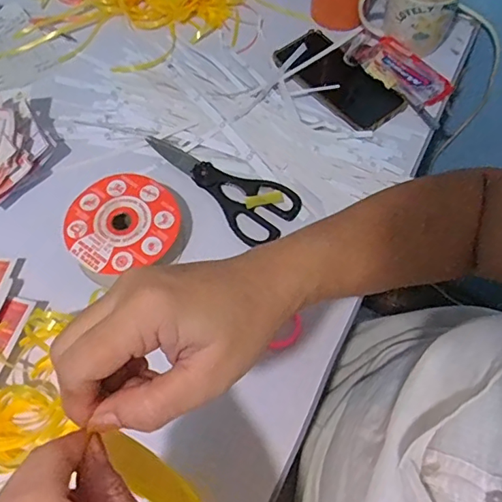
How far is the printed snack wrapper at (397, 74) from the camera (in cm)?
62.6
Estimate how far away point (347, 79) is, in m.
0.62
